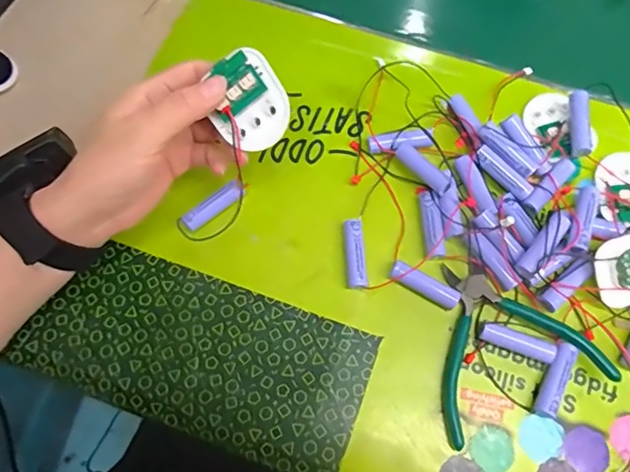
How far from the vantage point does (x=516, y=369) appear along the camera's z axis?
33.5 centimetres

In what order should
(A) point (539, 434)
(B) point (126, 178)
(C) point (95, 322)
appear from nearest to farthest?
1. (B) point (126, 178)
2. (A) point (539, 434)
3. (C) point (95, 322)

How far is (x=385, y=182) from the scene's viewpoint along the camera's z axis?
380 mm

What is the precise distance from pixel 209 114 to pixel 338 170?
119 millimetres

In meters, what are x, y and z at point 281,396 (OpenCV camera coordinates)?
(-0.022, 0.108, 0.336)

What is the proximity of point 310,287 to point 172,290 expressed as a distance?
0.326 ft

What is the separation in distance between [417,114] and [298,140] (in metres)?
0.10

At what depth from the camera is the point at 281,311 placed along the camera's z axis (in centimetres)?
35.8

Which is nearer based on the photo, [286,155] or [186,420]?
[186,420]

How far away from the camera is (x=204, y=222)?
14.67 inches

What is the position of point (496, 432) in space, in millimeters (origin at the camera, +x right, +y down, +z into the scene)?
(118, 128, 322)

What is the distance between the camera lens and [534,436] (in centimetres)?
31.9

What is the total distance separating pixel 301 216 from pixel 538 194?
6.91 inches

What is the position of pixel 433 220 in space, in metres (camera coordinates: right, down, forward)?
(0.087, -0.011, 0.365)

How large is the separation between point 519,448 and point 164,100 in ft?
1.01

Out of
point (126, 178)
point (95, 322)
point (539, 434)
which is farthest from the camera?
point (95, 322)

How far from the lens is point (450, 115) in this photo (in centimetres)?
39.2

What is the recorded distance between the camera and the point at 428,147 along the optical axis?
0.38 metres

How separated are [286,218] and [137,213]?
0.11 metres

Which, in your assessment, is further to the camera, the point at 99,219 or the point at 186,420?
the point at 186,420

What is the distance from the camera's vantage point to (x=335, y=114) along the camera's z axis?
404mm

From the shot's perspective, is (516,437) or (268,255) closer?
(516,437)

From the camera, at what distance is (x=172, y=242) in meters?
0.38
